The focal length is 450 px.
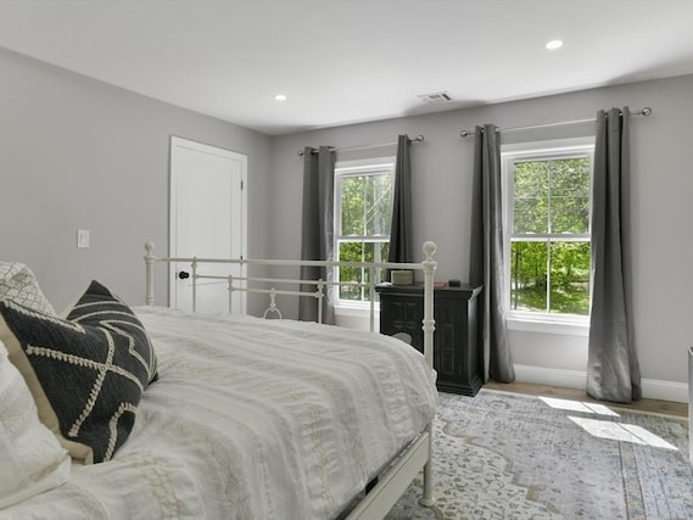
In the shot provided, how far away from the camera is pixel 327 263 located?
2.33m

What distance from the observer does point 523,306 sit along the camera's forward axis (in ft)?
12.7

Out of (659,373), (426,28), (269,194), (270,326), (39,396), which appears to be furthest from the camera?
(269,194)

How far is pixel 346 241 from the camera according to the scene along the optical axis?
467 cm

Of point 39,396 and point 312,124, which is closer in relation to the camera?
point 39,396

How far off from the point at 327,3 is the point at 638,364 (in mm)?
3269

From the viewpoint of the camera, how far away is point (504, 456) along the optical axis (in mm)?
2427

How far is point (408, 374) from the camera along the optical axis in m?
1.69

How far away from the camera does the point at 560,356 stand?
364 cm

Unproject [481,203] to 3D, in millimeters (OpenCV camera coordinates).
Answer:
(1135, -470, 3752)

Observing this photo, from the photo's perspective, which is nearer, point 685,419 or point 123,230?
point 685,419

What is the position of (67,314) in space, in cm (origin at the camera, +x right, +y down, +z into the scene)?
(-76, 15, 125)

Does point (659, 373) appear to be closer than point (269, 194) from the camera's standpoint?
Yes

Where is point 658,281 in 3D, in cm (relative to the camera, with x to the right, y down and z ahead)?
(231, 16, 327)

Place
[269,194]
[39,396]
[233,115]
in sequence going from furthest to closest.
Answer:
[269,194], [233,115], [39,396]

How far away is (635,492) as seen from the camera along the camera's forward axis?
205 centimetres

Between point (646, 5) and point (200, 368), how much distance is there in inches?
107

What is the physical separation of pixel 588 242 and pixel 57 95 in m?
4.08

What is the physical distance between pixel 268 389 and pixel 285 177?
13.0 feet

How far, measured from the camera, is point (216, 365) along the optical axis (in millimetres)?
1425

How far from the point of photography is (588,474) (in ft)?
7.30

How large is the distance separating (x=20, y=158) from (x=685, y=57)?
4345 millimetres

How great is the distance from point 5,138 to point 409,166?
3.00 metres
